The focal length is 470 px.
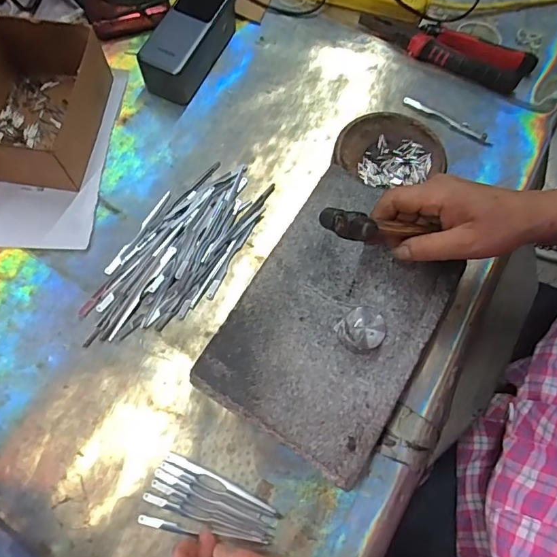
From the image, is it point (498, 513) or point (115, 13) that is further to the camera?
point (115, 13)

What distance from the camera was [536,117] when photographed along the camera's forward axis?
553mm

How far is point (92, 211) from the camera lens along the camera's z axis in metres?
0.47

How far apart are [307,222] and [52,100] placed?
322 millimetres

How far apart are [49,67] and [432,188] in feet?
1.39

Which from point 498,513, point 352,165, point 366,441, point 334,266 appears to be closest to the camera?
point 498,513

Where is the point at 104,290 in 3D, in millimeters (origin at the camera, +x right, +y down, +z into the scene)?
(-165, 12, 440)

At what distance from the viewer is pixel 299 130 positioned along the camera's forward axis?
517 millimetres

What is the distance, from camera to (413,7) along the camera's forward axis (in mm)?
574

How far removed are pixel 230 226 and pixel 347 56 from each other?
0.27 metres

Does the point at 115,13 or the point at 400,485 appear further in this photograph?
the point at 115,13

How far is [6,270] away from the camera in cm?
44.4

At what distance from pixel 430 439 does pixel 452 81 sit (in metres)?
0.41

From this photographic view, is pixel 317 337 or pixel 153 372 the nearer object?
pixel 317 337

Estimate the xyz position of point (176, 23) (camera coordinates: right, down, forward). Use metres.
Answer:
(-0.107, -0.267, 0.484)

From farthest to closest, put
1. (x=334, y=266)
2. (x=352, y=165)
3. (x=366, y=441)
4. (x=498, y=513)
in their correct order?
(x=352, y=165) > (x=334, y=266) > (x=366, y=441) > (x=498, y=513)

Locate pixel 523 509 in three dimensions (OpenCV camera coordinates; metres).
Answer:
(0.159, 0.150, 0.305)

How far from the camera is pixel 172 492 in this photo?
39.5 cm

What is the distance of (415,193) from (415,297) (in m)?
0.09

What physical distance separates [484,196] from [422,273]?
0.08 meters

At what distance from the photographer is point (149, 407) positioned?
41.7 centimetres

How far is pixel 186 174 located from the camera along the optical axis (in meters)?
0.49

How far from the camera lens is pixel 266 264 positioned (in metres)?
0.40
